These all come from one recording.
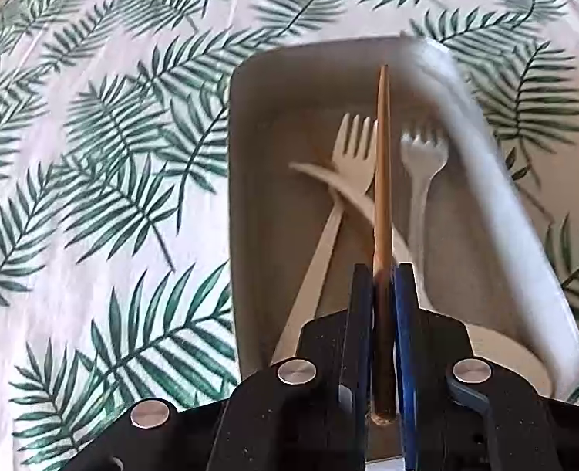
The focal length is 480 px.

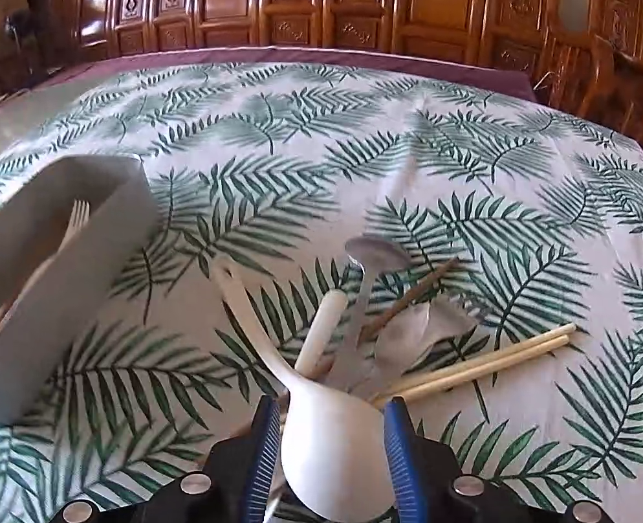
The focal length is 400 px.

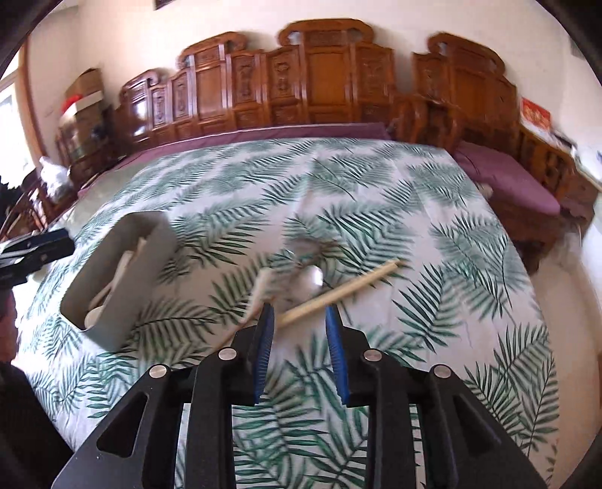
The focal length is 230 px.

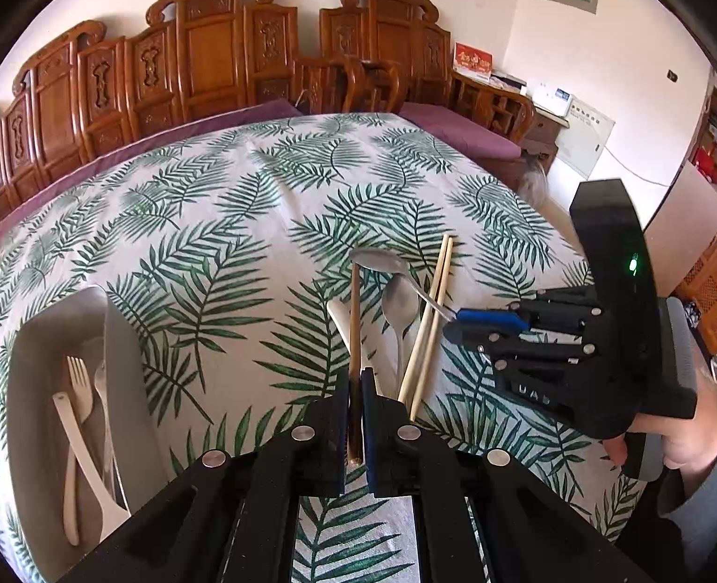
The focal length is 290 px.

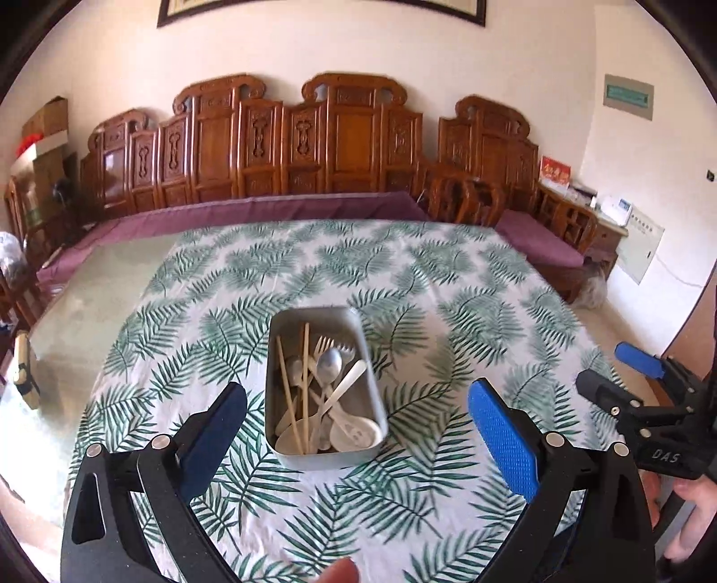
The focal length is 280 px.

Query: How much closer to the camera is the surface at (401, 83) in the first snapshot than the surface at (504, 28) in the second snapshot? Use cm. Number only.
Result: 68.6
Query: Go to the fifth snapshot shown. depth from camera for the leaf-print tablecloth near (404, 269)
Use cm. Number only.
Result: 57.8
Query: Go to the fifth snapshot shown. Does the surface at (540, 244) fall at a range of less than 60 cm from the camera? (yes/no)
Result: No
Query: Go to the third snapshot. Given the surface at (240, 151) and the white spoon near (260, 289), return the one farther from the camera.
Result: surface at (240, 151)
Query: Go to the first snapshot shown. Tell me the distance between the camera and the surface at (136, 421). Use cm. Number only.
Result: 7.4
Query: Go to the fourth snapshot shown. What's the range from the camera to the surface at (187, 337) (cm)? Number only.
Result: 18.7
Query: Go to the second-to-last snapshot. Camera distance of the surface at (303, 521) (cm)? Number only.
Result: 12.2
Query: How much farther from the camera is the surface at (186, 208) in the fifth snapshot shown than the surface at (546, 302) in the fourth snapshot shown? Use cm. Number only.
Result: 94.2
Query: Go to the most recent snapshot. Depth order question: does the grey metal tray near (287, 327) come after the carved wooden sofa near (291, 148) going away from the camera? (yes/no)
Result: No
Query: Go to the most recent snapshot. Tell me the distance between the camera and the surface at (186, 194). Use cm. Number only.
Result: 116.4
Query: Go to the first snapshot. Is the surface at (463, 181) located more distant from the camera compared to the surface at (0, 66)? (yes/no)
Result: No
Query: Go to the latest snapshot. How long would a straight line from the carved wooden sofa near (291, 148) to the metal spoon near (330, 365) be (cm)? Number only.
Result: 121.7
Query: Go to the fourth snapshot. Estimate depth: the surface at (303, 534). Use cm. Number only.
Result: 11.7
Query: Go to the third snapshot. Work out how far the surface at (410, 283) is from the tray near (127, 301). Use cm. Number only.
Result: 32.9
